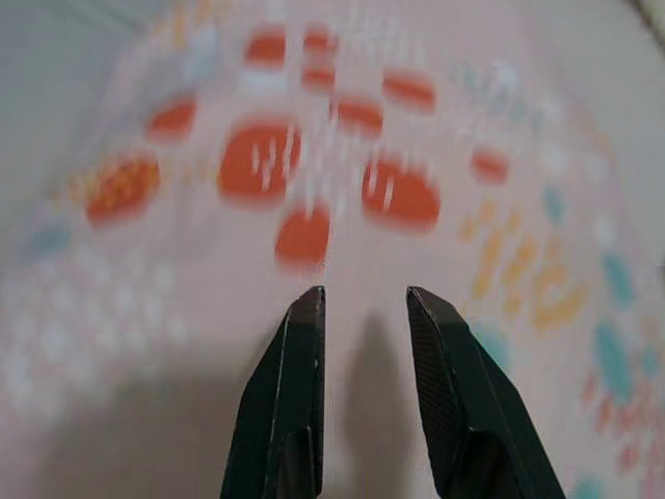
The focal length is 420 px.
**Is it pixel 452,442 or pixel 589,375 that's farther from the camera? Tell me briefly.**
Pixel 589,375, by depth.

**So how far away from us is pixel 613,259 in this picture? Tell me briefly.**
21.4cm or so.

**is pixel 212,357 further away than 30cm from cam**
No

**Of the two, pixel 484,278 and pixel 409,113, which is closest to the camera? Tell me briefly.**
That's pixel 484,278.

